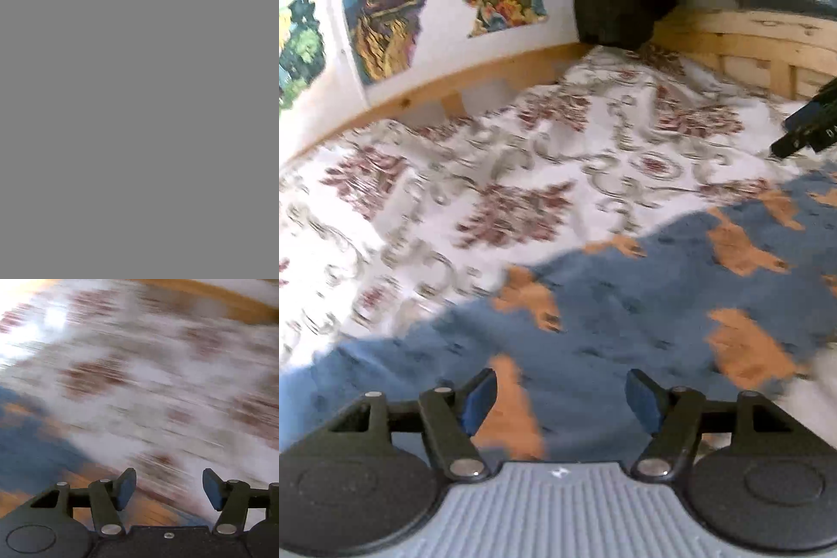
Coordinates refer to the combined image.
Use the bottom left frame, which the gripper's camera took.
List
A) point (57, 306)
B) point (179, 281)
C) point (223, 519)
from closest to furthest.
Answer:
point (223, 519) → point (57, 306) → point (179, 281)

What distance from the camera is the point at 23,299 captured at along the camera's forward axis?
47.5 centimetres

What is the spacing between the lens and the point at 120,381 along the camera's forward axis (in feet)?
1.216

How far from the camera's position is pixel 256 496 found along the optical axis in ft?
0.230

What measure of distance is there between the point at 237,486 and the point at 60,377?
0.387 m

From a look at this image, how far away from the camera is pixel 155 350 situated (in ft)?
1.429

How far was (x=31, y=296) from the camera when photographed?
19.49 inches

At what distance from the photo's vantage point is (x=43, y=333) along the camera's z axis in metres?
0.459

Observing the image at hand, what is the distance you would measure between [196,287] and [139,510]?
0.706 m

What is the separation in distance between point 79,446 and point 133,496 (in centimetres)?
10.4

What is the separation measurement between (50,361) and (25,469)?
281 mm

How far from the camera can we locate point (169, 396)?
1.142 feet

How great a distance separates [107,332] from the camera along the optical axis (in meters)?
0.467

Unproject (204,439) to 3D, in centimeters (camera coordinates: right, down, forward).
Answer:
(9.5, 3.0, 27.6)

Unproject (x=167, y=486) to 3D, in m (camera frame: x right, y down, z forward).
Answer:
(0.030, 0.076, 0.211)

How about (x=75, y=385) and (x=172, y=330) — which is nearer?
(x=75, y=385)

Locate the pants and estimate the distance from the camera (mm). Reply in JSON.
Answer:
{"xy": [10, 451], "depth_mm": 245}

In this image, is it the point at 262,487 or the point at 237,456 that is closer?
the point at 262,487
